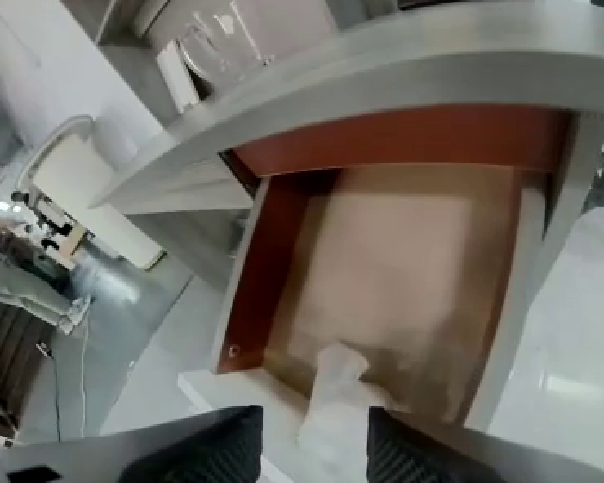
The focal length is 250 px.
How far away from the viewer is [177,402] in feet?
1.846

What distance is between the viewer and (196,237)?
81.9cm

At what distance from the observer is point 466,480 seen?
32mm

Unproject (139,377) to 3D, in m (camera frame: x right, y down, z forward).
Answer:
(-0.578, 0.447, 0.694)

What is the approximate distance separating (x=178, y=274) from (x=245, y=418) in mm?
1058

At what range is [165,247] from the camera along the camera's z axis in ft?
2.440

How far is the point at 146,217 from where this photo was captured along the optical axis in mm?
686

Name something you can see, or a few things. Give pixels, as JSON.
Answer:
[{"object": "open drawer", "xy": [405, 258]}]

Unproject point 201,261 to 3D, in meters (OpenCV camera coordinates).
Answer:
(-0.349, 0.064, 0.832)

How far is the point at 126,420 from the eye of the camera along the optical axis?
0.589m

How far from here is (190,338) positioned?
70.8cm

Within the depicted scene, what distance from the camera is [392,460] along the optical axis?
5.8 cm

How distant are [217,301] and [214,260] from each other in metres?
0.164

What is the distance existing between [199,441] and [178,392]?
2.370ft

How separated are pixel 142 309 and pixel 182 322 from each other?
0.357 meters
